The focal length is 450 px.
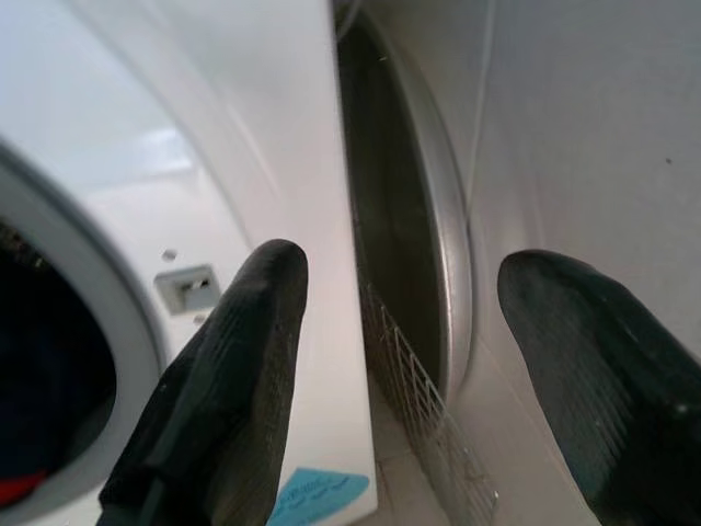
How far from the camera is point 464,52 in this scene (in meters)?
0.291

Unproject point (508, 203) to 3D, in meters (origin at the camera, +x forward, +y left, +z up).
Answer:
(0.292, -0.107, 0.035)

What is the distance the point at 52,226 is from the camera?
18.9 cm

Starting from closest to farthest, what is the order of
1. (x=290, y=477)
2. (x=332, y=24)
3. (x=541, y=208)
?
(x=332, y=24) < (x=541, y=208) < (x=290, y=477)

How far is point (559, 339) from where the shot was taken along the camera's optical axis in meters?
0.075

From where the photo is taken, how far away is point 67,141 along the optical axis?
6.64 inches

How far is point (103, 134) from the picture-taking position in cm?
16.9

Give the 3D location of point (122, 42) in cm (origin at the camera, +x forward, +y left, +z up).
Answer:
(15.0, 7.6, 7.3)

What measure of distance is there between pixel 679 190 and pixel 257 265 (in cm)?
18.5

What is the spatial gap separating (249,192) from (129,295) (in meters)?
0.083

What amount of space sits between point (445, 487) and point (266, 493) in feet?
1.803

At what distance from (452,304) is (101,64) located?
10.69 inches

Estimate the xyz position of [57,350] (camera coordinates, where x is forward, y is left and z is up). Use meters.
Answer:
(0.316, 0.208, -0.067)

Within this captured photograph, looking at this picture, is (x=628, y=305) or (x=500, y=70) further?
(x=500, y=70)

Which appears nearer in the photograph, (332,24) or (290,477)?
(332,24)

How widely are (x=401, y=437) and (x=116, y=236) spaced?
534 mm

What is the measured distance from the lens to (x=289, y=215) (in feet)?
0.677

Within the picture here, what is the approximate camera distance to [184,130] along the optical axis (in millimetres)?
174

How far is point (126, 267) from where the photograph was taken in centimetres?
20.8

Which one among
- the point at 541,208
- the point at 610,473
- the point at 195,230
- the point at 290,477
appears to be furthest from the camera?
the point at 290,477

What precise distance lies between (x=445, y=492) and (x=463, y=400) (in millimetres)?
187

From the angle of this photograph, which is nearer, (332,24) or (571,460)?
(571,460)

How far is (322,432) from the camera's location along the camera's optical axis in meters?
0.337
